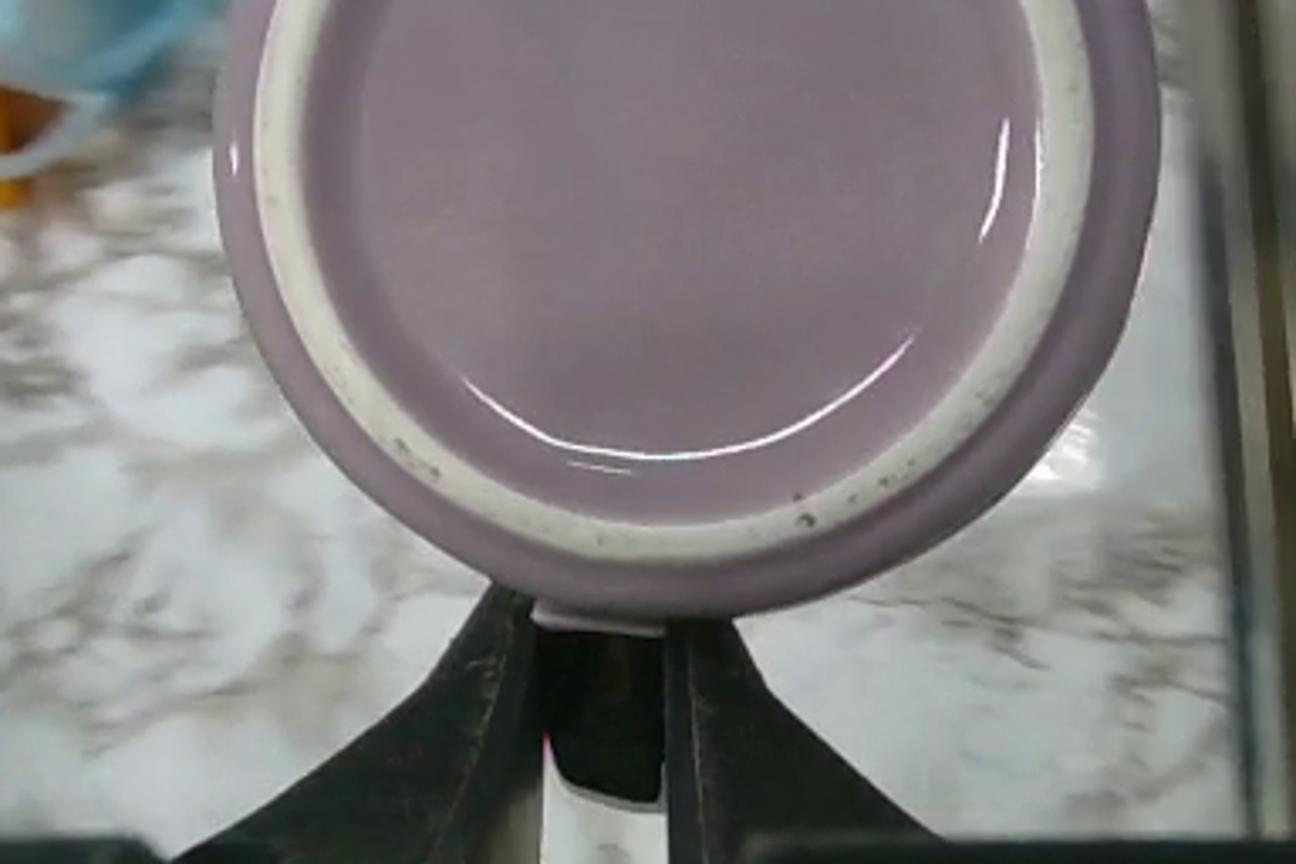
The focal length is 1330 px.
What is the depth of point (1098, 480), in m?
0.325
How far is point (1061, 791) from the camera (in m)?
0.324
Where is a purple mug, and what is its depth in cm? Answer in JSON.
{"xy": [693, 96], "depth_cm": 11.1}
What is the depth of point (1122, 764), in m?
0.316
